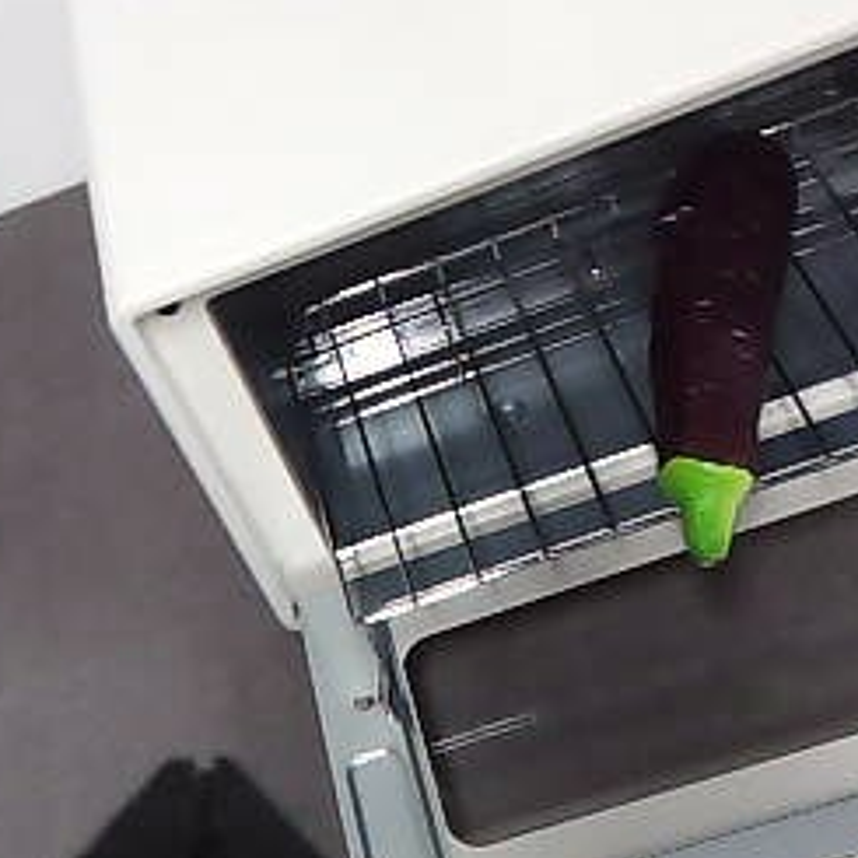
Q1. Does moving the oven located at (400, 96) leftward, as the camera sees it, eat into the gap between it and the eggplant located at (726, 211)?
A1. no

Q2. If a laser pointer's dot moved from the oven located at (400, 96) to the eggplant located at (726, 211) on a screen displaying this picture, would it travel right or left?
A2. right

